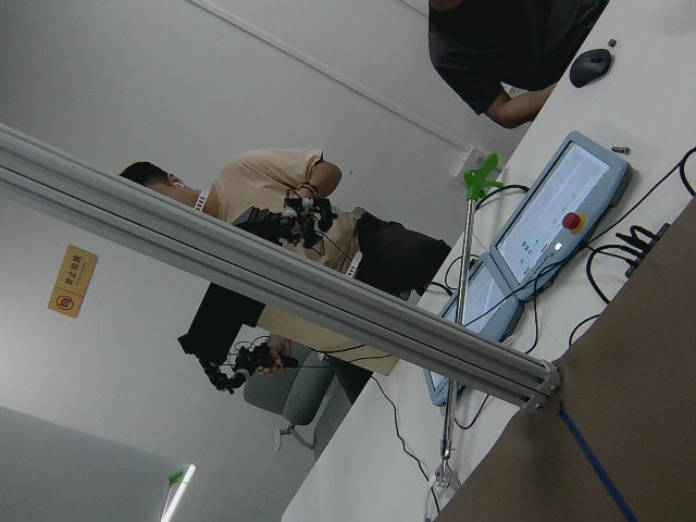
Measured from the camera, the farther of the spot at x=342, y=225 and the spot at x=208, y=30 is the spot at x=208, y=30.
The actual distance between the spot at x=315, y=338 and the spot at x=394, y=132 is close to 1.38 m.
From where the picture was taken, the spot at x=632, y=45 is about 0.98 m away.
